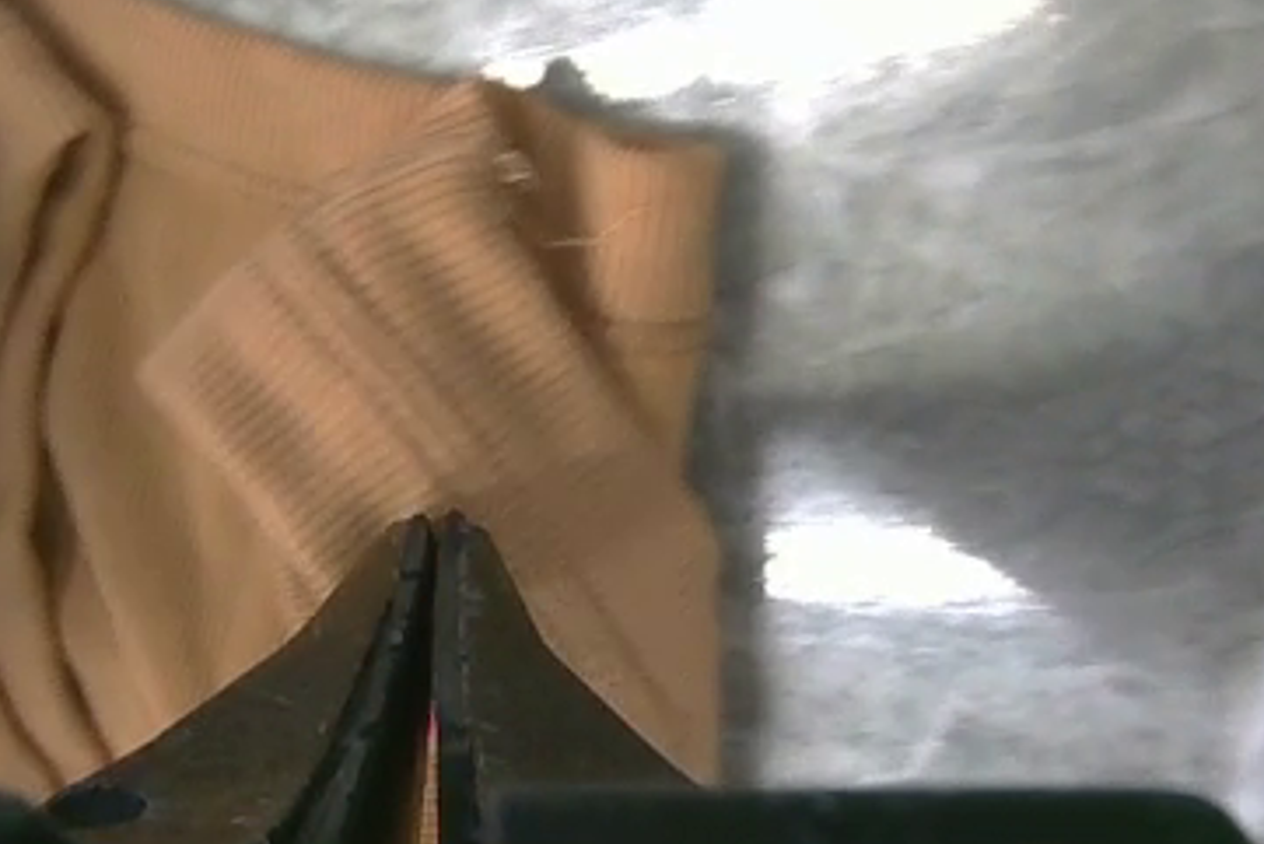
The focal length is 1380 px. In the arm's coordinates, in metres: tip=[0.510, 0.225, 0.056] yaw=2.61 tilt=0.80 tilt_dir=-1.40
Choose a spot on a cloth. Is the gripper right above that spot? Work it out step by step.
Cloth: at (225, 302)
Spot straight below the gripper: (526, 503)
Offset right in the picture ≈ -0.037 m
Offset up in the picture ≈ 0.022 m
Picture right, in the arm's axes = (cos(yaw), sin(yaw)) = (cos(2.61), sin(2.61)) = (-0.862, 0.507)
Picture up, in the arm's axes = (-sin(yaw), cos(yaw)) = (-0.507, -0.862)
Move = offset right × picture right + offset up × picture up = -0.037 × (-0.862, 0.507) + 0.022 × (-0.507, -0.862) = (0.021, -0.038) m
Target = tip + move = (0.510, 0.225) + (0.021, -0.038) = (0.531, 0.187) m
Length of the move = √(0.021² + (-0.038)²) = 0.043 m
Lined up (within 0.02 m)? 0.043 ≥ 0.02, so no
